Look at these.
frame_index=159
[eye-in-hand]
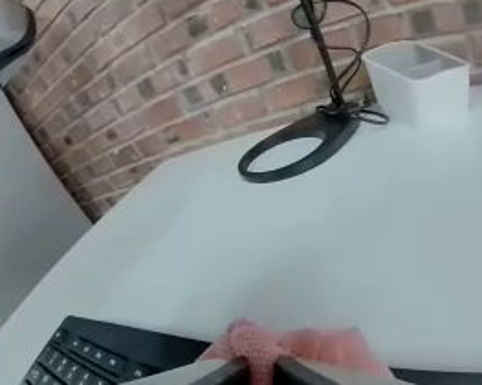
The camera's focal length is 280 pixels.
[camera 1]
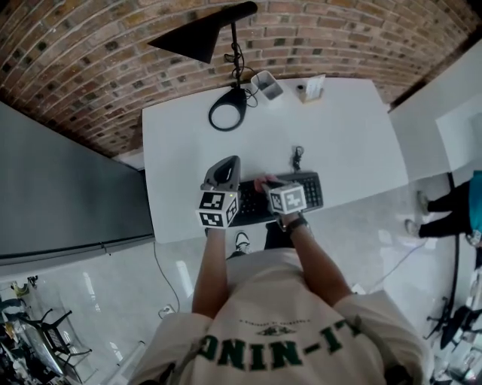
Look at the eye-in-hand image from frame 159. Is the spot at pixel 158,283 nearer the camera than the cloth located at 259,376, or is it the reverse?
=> The cloth located at 259,376
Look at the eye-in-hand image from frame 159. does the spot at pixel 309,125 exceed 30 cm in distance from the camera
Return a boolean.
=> True
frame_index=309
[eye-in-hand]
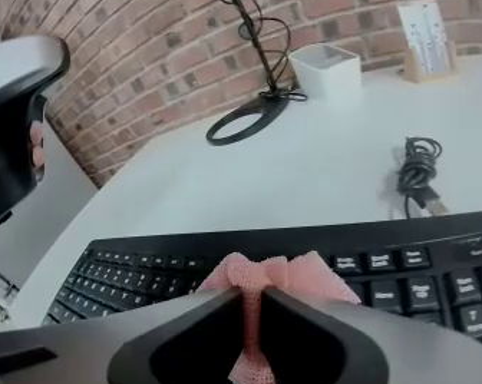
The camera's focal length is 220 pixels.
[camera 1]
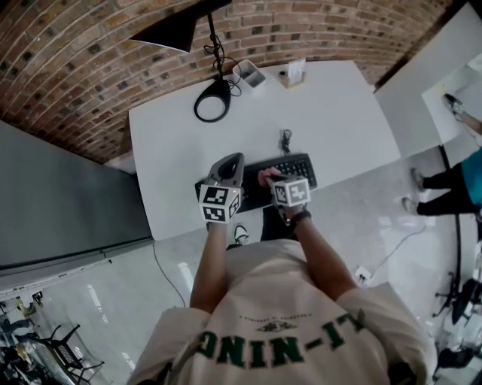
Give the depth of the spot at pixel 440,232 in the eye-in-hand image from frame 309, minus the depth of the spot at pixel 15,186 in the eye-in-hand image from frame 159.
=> -57 cm
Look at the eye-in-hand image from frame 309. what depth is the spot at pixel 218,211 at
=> 24 cm
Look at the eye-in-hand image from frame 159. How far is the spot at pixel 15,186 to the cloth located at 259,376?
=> 86 cm
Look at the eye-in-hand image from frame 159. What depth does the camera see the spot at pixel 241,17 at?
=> 45 cm
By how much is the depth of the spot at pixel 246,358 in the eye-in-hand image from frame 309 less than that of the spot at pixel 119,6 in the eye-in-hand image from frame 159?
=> 40 cm
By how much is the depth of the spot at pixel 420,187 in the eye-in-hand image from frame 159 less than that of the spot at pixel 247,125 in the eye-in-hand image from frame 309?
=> 21 cm
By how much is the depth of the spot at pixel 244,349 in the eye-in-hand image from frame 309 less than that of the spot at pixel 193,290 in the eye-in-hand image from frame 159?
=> 12 cm
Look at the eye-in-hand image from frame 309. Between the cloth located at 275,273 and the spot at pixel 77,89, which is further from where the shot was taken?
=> The spot at pixel 77,89
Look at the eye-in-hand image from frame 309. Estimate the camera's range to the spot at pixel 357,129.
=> 25 cm
